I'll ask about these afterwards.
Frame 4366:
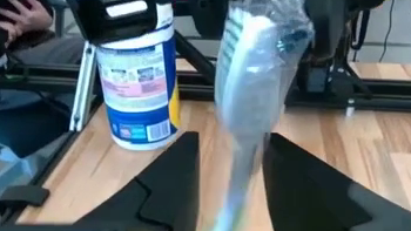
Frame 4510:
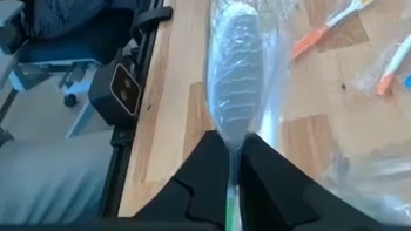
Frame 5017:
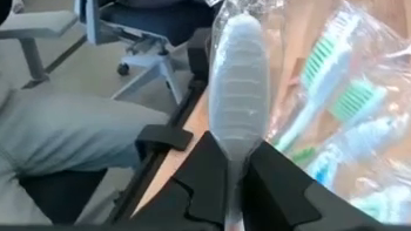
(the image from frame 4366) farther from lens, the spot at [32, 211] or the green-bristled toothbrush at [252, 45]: the spot at [32, 211]
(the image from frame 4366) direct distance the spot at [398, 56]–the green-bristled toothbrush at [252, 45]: 314.4 cm
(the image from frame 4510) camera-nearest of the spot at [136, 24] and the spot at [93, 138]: the spot at [136, 24]
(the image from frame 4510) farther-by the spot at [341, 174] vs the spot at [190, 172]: 19.6 cm
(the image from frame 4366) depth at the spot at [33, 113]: 126.3 cm
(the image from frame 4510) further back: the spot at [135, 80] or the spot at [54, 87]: the spot at [54, 87]
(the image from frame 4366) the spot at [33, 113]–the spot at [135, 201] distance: 132.2 cm
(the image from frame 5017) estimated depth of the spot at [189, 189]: 7.2 cm
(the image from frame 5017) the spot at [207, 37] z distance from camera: 47.0 cm
